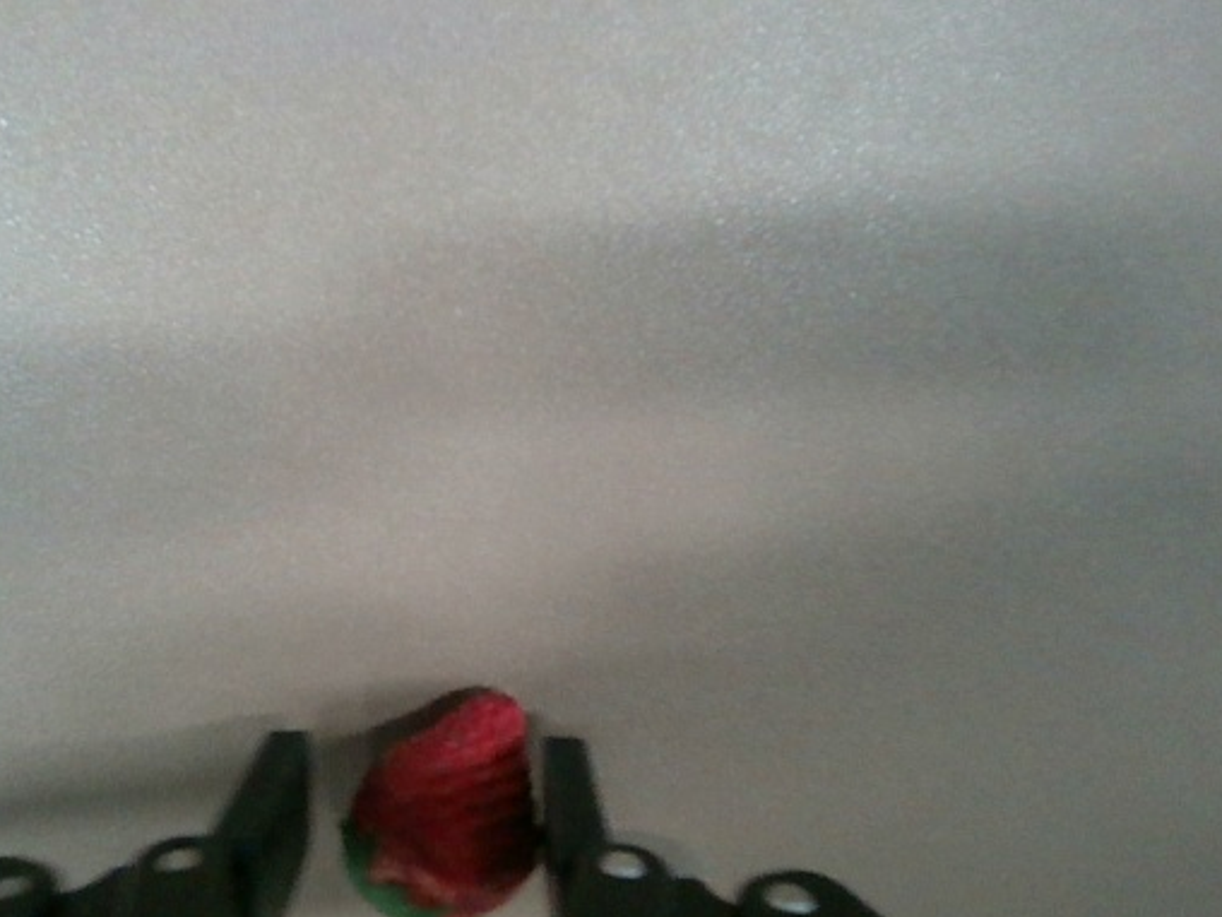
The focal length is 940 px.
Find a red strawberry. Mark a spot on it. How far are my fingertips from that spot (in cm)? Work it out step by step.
Where the fingertips would meet: pixel (422, 822), depth ≈ 16.4 cm
Red strawberry: pixel (443, 802), depth ≈ 14.6 cm
Forward = object depth - fingertip depth = 14.6 - 16.4 = -1.8 cm
Right of the fingertips ≈ 0.4 cm
Down from the fingertips ≈ -1.0 cm
Straight-line distance = √(forward² + right² + down²) = √((-1.8)² + 0.4² + (-1.0)²) = 2.1 cm
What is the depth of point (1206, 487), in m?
0.164
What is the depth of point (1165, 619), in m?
0.169
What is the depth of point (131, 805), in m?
0.162
